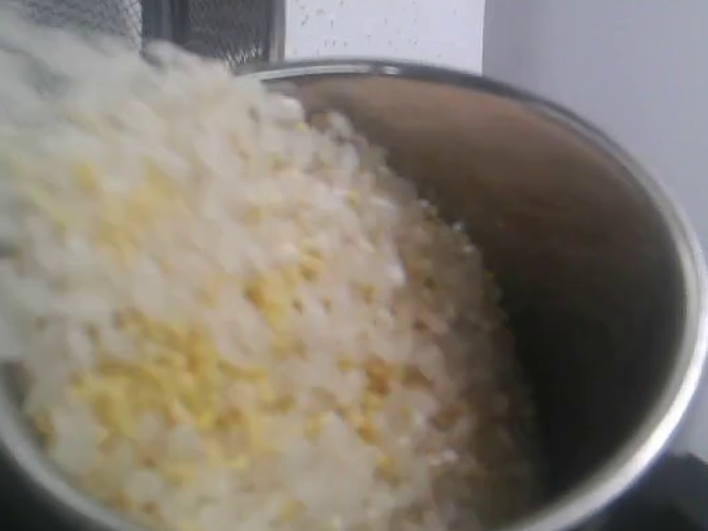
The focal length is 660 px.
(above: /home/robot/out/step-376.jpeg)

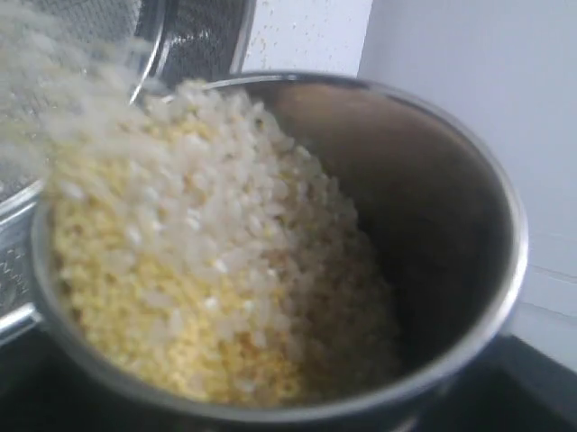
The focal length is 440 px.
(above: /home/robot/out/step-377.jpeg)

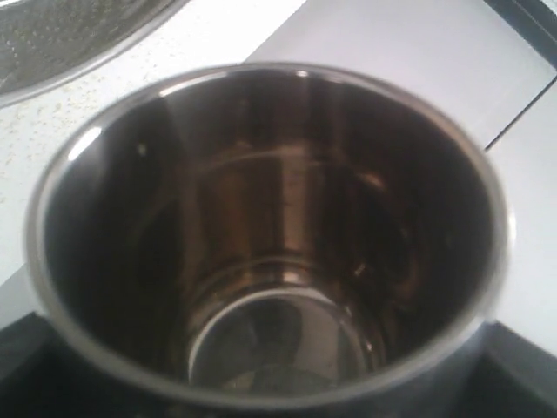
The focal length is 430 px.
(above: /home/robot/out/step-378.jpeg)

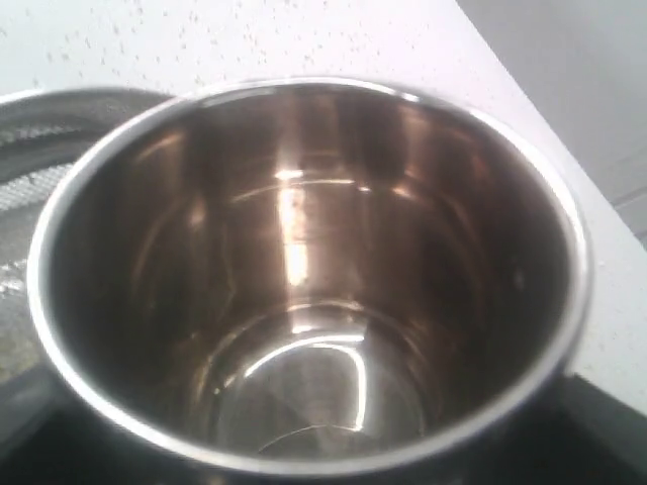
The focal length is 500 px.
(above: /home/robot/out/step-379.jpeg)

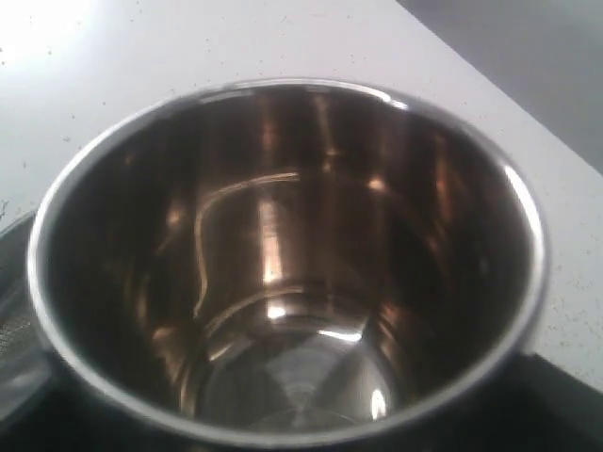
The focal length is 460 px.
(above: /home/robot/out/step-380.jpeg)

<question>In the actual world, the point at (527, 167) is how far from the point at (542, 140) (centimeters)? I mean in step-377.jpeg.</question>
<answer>4.7 cm</answer>
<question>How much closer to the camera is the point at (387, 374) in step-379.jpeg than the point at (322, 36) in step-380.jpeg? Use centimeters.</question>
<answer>31.4 cm</answer>
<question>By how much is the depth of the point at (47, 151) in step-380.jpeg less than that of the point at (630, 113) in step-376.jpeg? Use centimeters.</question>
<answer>41.5 cm</answer>
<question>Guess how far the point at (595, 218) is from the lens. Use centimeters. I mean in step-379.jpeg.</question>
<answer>41.8 cm</answer>
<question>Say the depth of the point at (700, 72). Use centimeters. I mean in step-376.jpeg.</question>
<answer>70.2 cm</answer>
